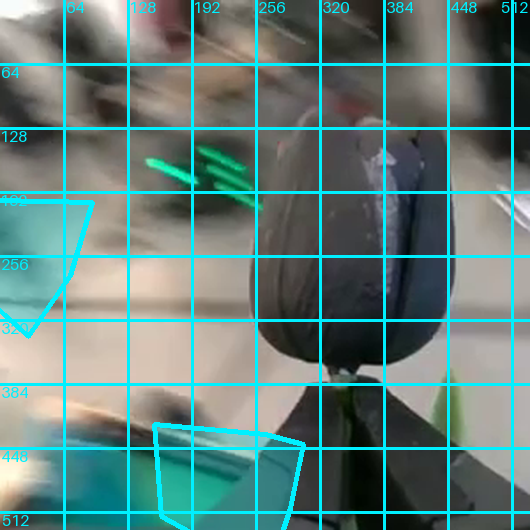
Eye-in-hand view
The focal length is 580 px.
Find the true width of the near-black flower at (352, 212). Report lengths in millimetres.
35 millimeters.
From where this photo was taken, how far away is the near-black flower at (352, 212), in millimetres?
98 millimeters.
